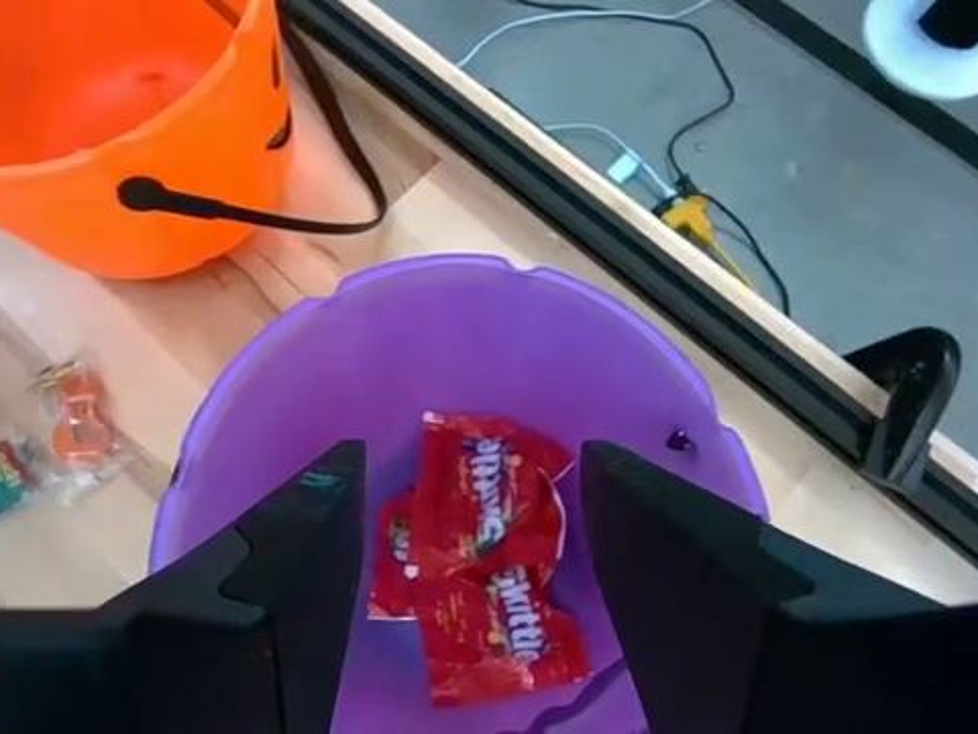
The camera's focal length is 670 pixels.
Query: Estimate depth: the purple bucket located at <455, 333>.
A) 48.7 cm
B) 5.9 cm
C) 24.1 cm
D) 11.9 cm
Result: C)
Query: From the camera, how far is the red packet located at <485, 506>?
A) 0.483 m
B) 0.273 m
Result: B)
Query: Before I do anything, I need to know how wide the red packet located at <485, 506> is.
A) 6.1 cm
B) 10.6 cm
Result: A)
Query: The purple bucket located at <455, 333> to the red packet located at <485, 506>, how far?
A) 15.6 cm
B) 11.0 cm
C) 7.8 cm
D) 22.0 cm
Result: C)
